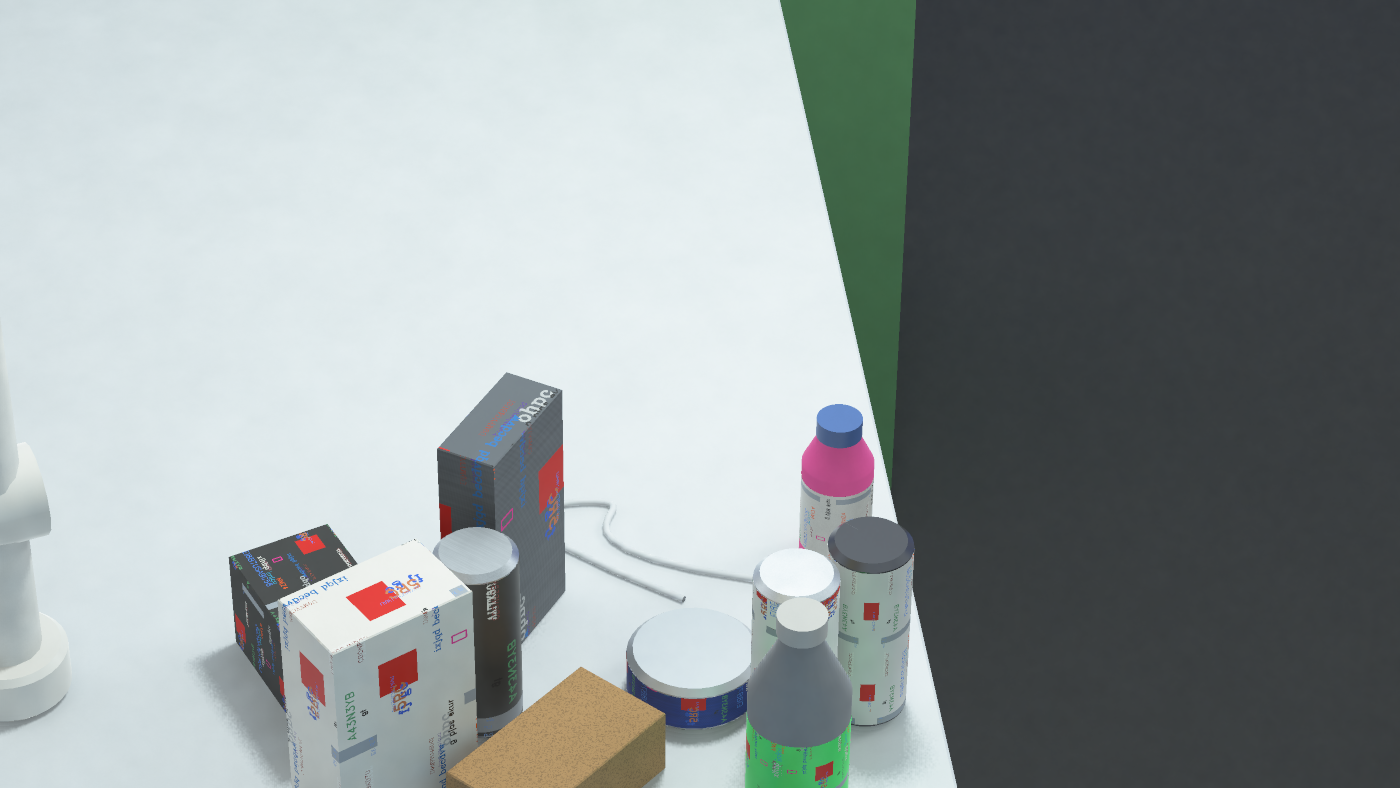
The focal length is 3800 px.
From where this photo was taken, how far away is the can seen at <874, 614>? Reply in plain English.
Maybe 7.6ft.
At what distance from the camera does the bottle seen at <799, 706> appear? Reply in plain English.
7.2ft from the camera.
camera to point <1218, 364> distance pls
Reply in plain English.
The camera is 13.4ft from point <1218, 364>.
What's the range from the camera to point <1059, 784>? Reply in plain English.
11.7ft.
